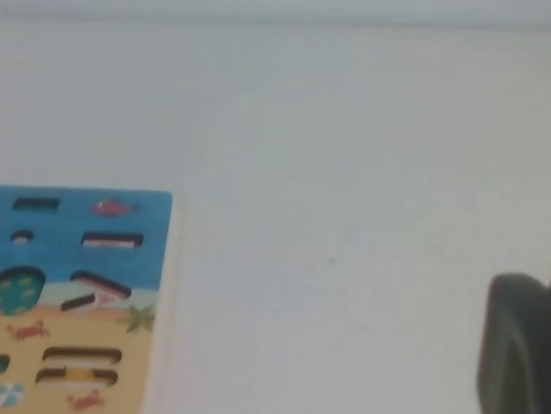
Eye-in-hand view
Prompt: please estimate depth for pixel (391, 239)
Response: 0.469 m.

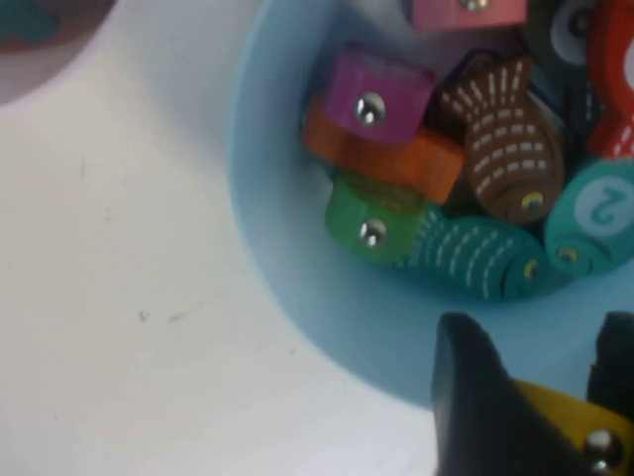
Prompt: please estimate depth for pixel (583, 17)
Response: 0.134 m.

